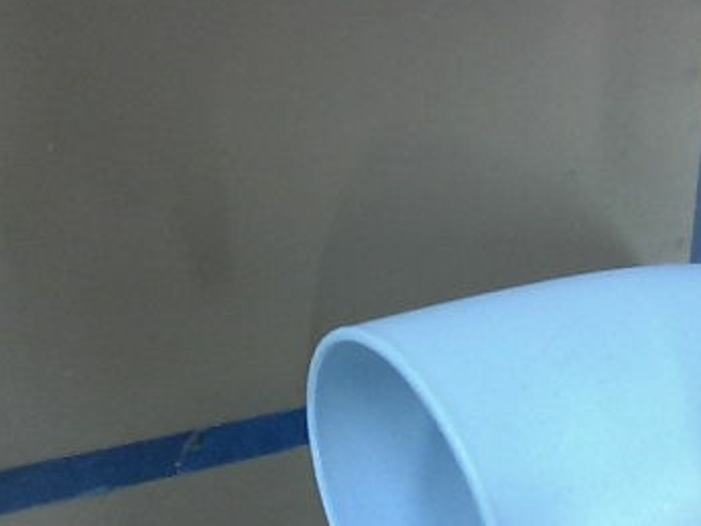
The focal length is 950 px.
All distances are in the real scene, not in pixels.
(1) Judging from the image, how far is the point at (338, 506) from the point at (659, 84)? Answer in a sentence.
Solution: The distance from the point at (338, 506) to the point at (659, 84) is 12.6 cm.
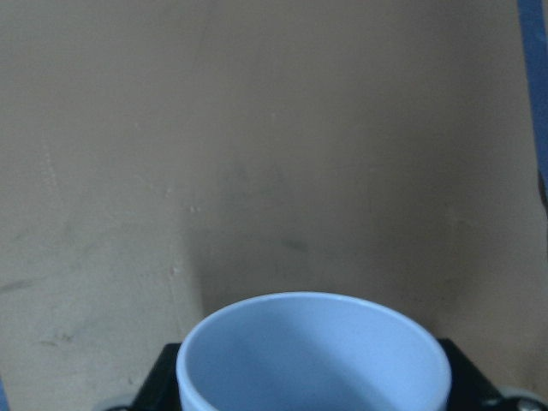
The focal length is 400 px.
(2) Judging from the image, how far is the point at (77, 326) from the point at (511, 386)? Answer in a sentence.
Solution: The distance from the point at (77, 326) to the point at (511, 386) is 18.3 cm.
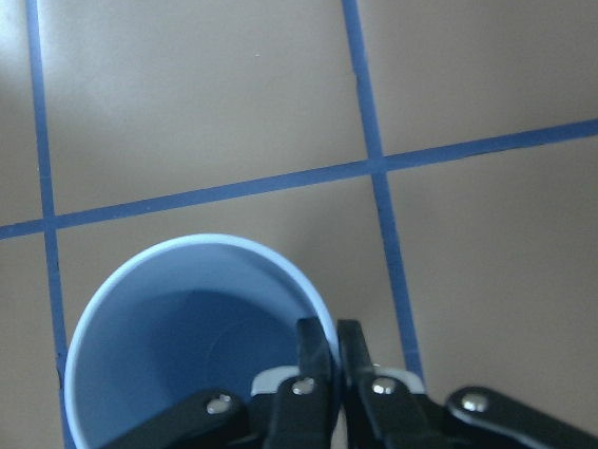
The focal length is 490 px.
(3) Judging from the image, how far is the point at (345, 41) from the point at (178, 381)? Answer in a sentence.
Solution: The distance from the point at (345, 41) to the point at (178, 381) is 23.3 cm.
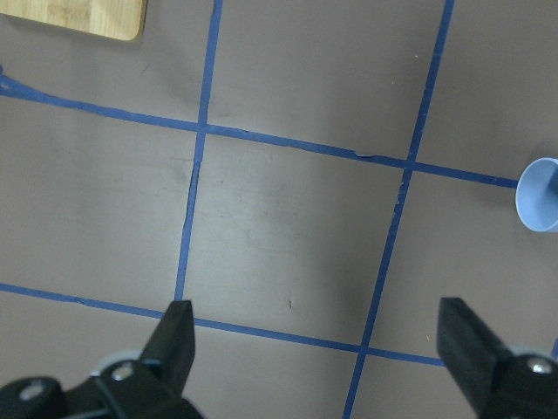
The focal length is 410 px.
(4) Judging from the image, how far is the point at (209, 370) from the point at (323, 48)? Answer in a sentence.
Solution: The distance from the point at (209, 370) to the point at (323, 48) is 41.4 cm.
